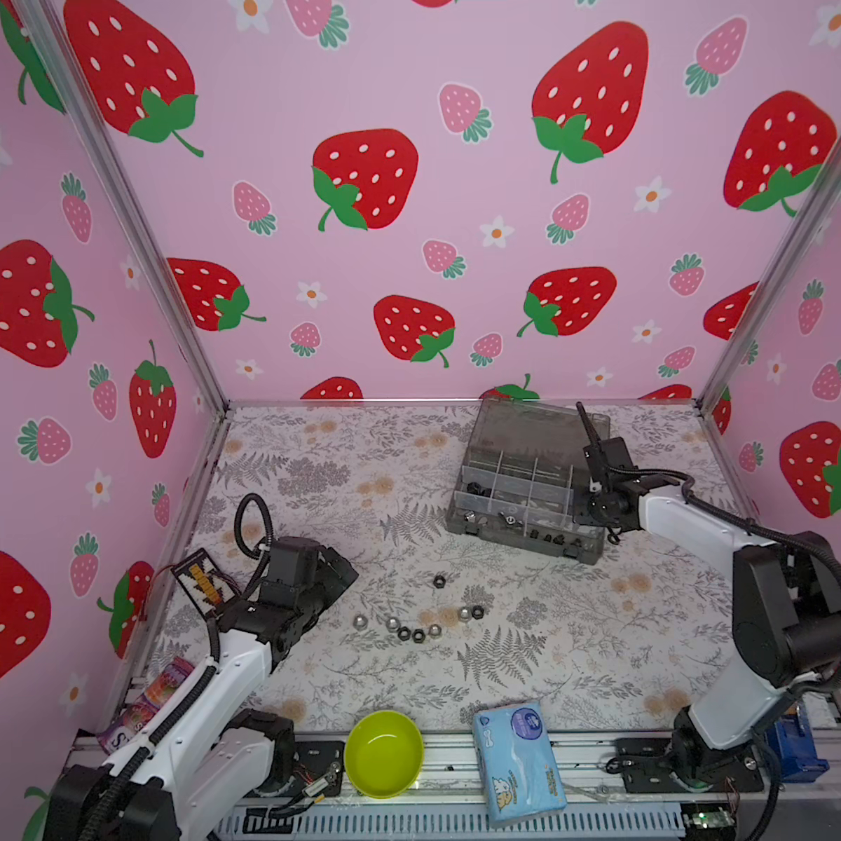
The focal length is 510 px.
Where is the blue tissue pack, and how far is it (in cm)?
(518, 764), 70.2 cm
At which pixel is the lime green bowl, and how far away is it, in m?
(383, 750), 0.760 m
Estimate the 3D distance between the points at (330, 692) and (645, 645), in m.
0.53
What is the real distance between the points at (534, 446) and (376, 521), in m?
0.40
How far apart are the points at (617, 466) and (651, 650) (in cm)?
34.6
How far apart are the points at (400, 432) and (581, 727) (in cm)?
68.3
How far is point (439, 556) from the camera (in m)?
0.98
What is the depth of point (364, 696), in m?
0.82
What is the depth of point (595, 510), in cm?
83.2
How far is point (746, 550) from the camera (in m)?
0.51
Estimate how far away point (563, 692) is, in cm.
82.6
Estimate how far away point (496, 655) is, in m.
0.86
